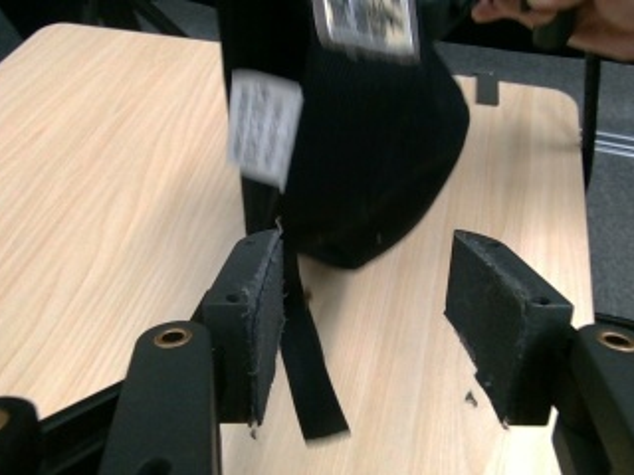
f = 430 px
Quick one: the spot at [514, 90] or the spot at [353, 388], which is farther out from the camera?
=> The spot at [514, 90]
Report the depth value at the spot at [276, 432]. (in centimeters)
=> 25.3 cm
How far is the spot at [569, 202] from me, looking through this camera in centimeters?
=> 33.8 cm
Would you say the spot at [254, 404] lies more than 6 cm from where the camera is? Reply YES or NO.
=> YES
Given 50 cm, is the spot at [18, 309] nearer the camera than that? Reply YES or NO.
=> YES
